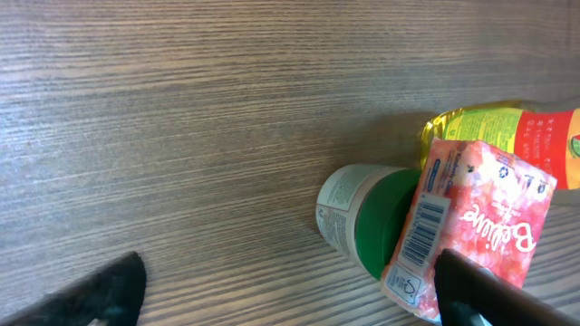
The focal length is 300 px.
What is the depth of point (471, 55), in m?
0.253
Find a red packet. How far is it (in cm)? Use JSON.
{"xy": [484, 193], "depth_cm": 11.6}
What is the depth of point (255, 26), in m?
0.197
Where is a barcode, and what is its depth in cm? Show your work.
Location: (421, 238)
Edge pixels: (412, 264), (436, 197)
Size in pixels = sqrt((436 - 412)**2 + (264 - 197)**2) = 71 px
Real size ~ 3.0 cm
Depth = focal length * real size / size in pixels = 300 * 3.0 / 71 = 12.7 cm
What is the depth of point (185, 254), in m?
0.191
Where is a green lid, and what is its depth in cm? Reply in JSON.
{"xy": [385, 206], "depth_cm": 14.2}
